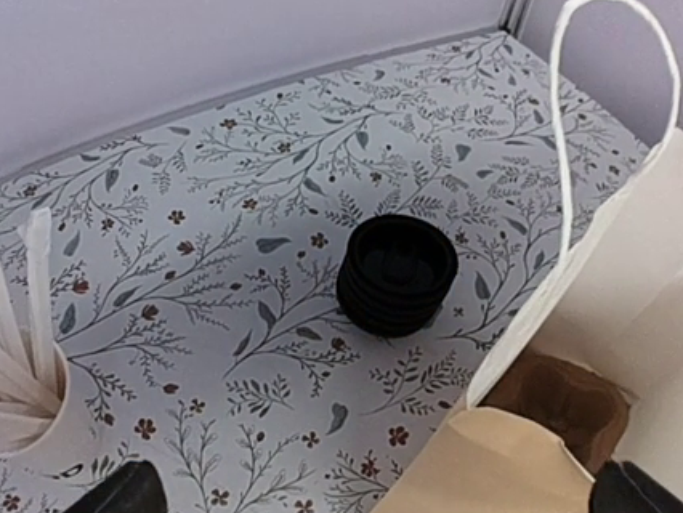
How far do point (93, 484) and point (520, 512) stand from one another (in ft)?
1.05

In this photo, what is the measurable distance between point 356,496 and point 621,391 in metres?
0.22

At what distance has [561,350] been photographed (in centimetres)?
40.9

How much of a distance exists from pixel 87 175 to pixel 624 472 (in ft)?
1.87

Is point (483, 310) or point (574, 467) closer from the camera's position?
point (574, 467)

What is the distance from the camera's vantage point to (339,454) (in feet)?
1.32

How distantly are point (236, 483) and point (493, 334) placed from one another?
0.26 meters

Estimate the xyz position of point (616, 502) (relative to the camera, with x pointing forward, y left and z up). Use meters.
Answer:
(0.083, -0.049, -0.045)

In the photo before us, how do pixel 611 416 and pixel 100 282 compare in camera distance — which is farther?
pixel 100 282

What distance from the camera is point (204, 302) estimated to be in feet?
1.53

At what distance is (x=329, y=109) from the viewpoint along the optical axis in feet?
2.09

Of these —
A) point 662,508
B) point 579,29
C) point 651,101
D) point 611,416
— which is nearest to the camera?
point 662,508

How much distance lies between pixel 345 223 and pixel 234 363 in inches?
7.09

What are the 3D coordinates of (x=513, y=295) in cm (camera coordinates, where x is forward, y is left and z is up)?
(50.4, -16.4, -3.9)

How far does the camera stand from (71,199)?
0.52 meters

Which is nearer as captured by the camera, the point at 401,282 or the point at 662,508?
the point at 662,508

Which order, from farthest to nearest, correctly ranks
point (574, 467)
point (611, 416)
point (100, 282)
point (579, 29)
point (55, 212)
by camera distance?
point (579, 29)
point (55, 212)
point (100, 282)
point (611, 416)
point (574, 467)

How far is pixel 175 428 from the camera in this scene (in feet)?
1.31

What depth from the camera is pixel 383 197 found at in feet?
1.84

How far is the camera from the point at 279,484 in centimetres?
38.2

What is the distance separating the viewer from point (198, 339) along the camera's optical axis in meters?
0.45

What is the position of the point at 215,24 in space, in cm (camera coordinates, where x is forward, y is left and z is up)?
(57.0, 14.6, 26.0)

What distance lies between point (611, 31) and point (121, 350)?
2.521 feet
